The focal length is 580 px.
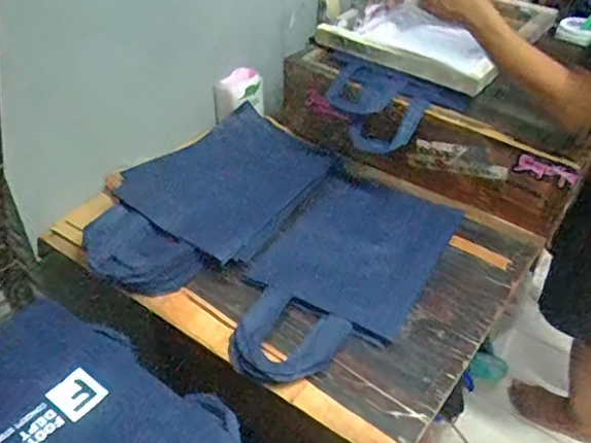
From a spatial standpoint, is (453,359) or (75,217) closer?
(453,359)

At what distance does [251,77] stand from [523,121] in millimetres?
562

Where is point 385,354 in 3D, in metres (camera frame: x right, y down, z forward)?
(0.127, 0.188, 0.823)

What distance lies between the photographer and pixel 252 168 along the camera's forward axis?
3.888ft

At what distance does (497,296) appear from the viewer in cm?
90.8

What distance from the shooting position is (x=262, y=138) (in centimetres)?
124.7

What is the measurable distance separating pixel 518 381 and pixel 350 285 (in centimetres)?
105.4

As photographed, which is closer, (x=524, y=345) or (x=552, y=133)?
(x=552, y=133)

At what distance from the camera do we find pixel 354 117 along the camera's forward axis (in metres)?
1.137

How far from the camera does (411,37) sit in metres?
1.257

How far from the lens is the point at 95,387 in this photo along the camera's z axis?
2.440ft

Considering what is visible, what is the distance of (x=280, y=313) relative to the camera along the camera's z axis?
85.4cm

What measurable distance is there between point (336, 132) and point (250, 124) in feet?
0.640

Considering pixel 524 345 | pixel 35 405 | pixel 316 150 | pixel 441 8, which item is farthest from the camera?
pixel 524 345

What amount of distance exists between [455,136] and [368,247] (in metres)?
0.264

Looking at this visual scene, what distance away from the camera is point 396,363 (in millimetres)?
815

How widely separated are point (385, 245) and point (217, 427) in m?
0.430

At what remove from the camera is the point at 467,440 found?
62.51 inches

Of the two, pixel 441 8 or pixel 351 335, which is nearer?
pixel 351 335

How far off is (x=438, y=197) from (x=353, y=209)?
0.175 meters

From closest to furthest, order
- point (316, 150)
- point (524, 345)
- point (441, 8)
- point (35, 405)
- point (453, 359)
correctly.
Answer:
point (35, 405) < point (453, 359) < point (441, 8) < point (316, 150) < point (524, 345)

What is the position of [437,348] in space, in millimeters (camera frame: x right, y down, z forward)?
(203, 182, 833)

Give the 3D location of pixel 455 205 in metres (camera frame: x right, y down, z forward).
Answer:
(0.301, -0.030, 1.098)
